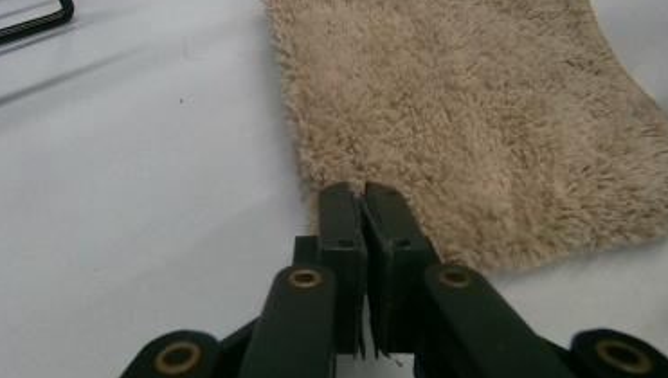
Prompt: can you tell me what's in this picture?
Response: a black gripper with its jaws nearly closed is over the edge of a fuzzy tan cloth lying on a white surface, with part of a dark object in the top left corner.

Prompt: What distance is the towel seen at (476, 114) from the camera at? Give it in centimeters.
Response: 12.7 cm.

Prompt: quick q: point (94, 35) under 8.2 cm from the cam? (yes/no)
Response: No.

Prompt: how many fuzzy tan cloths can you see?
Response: just one

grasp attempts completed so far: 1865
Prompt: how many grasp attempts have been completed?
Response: 1865 attempts

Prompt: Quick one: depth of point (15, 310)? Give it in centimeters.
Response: 9.6 cm.

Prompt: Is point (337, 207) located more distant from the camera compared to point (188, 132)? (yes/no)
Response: No.

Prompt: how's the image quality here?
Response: a bit soft and grainy

